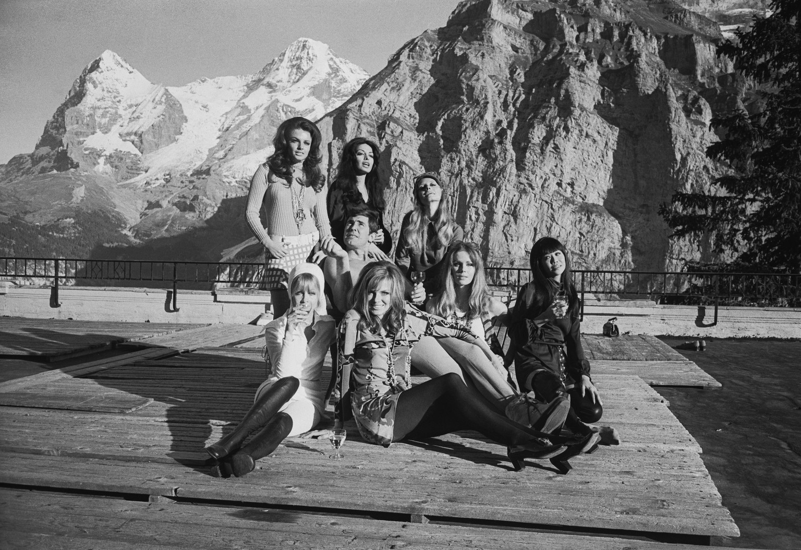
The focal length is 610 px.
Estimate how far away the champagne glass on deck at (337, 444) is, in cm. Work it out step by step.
Edges: (338, 428), (336, 459)
Physical span ≈ 17.5 cm
Span in the image = √((338 - 336)² + (459 - 428)²) = 31 px
Distance from the camera = focal length · physical span / span in the image = 610 · 17.5 / 31 = 344.4 cm
